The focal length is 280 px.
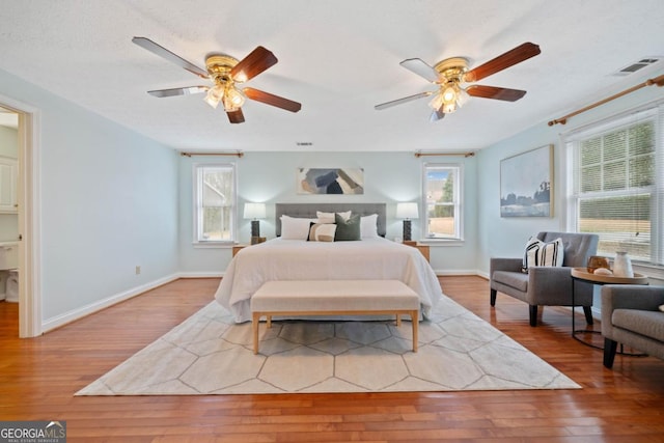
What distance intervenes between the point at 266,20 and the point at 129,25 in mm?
893

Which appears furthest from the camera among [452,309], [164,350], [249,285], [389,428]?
[452,309]

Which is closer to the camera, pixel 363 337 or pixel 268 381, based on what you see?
pixel 268 381

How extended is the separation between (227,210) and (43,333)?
9.94 ft

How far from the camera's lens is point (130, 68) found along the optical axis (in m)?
2.29

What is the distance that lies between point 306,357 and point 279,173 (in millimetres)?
3711

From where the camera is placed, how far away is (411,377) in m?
1.87

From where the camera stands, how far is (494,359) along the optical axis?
211cm

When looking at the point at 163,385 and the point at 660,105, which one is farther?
the point at 660,105

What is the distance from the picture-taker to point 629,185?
2.68 metres

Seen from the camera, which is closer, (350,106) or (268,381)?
(268,381)

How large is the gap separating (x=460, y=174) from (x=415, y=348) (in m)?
4.03

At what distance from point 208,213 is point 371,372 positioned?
4.44 m

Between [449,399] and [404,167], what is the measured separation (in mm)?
4203

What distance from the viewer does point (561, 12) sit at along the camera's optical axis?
1.67 m

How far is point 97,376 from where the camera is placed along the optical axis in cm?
192

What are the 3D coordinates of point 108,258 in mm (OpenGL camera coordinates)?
(-2812, -470, -3461)

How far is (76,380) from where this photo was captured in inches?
73.5

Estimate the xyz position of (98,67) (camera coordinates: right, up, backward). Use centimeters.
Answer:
(-194, 127, -228)

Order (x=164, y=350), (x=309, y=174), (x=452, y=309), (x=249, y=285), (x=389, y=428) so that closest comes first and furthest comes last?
1. (x=389, y=428)
2. (x=164, y=350)
3. (x=249, y=285)
4. (x=452, y=309)
5. (x=309, y=174)

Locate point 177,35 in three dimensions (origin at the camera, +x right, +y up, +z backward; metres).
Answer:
(-1.05, 1.26, -1.87)

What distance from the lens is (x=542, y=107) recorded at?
125 inches

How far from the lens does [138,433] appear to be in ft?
4.65
